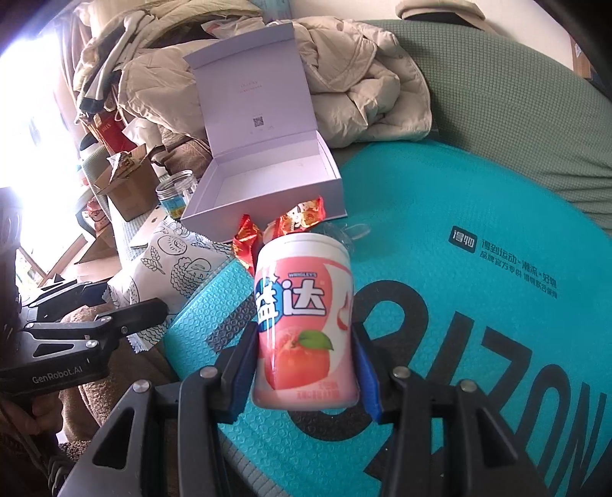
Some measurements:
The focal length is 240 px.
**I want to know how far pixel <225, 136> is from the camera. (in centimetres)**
41.1

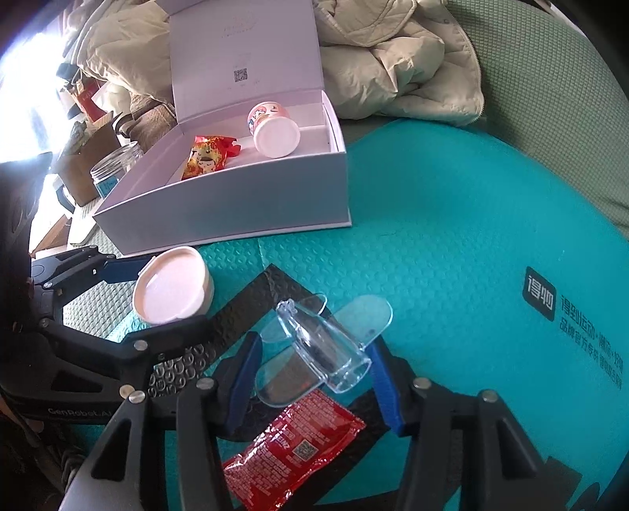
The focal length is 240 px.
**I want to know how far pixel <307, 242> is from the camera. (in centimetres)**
17.0

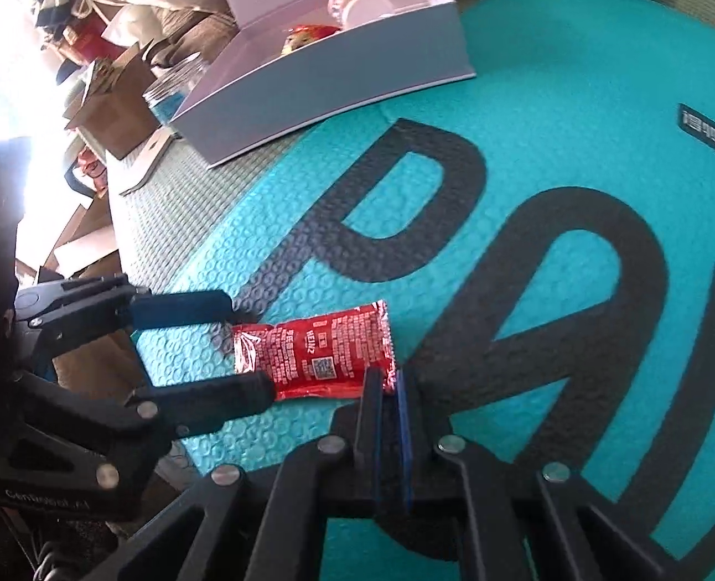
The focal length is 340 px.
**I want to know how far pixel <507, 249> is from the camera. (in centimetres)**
13.4

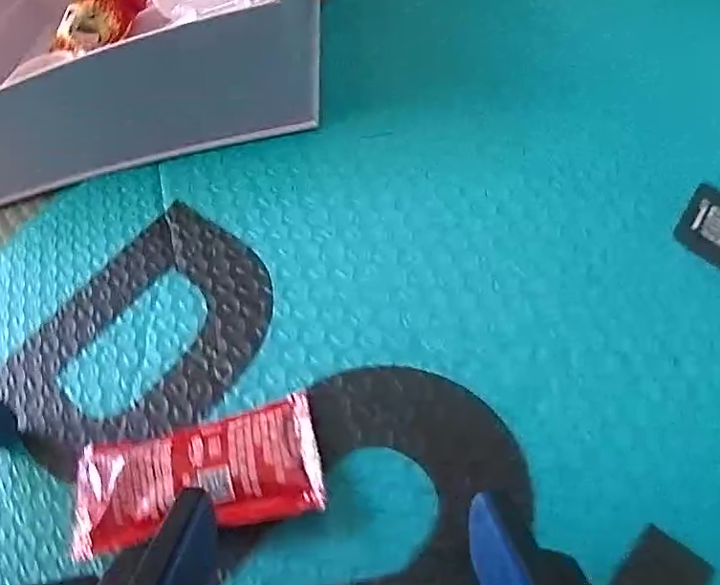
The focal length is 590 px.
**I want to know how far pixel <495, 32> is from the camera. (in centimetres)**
26.3

